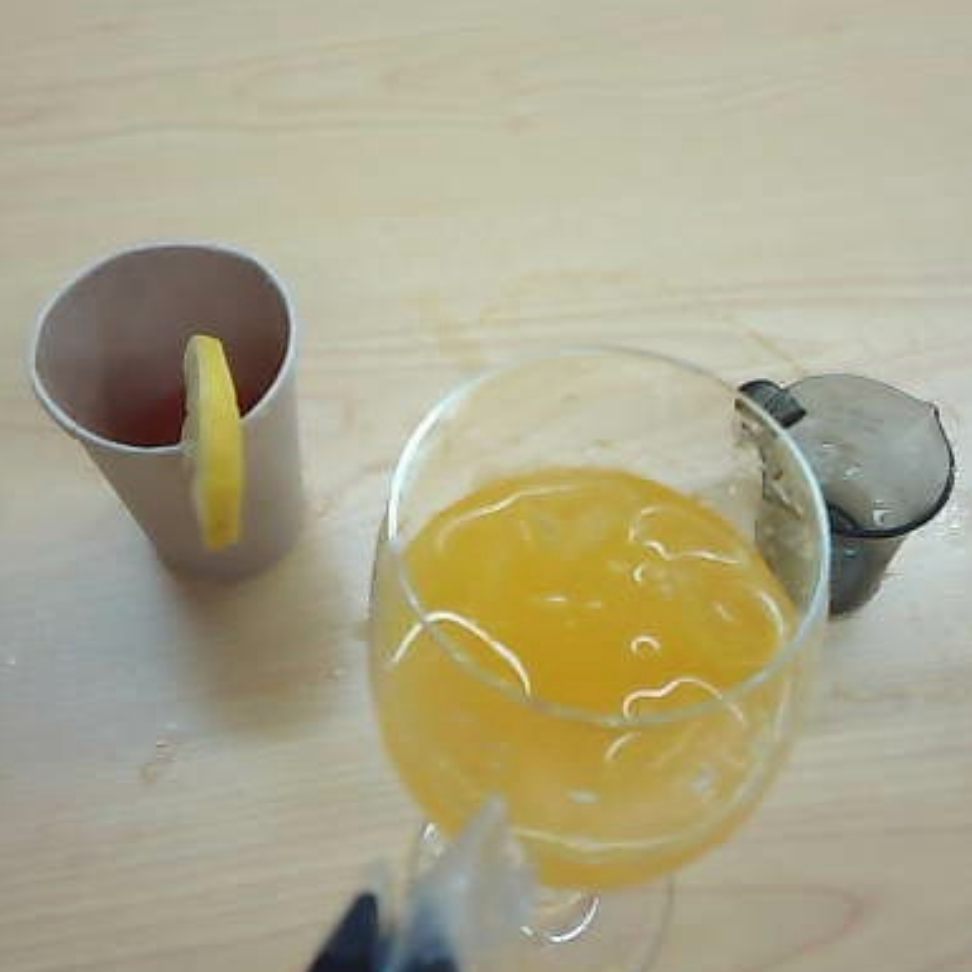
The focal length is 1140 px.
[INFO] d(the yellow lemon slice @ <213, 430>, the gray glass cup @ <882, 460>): 0.197 metres.
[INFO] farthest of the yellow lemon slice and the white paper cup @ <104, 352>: The white paper cup.
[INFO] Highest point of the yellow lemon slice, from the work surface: 0.119 metres.
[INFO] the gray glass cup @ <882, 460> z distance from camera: 0.344 metres.
